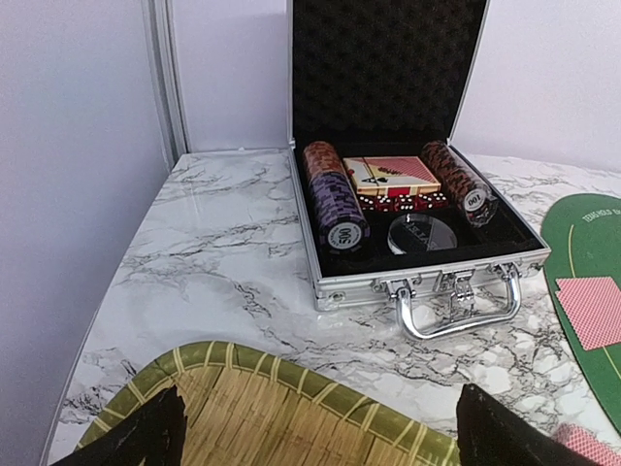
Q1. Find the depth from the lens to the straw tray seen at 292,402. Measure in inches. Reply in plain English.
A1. The straw tray seen at 292,402 sits about 6.0 in away.

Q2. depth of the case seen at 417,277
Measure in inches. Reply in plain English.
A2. 8.4 in or so.

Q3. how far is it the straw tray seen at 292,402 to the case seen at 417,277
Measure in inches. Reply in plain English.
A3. Around 4.6 in, point to point.

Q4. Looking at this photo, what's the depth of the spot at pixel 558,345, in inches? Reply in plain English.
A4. It's 7.8 in away.

